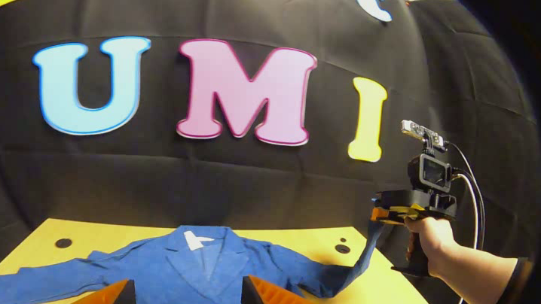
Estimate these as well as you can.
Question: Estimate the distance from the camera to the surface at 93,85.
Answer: It's roughly 0.480 m from the lens.

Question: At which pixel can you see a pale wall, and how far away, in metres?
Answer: I can't spot any pale wall.

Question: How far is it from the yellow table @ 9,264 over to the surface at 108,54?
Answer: I get 0.697 m.

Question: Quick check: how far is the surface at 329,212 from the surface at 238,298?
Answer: ~0.495 m

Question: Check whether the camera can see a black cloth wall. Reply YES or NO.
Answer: YES

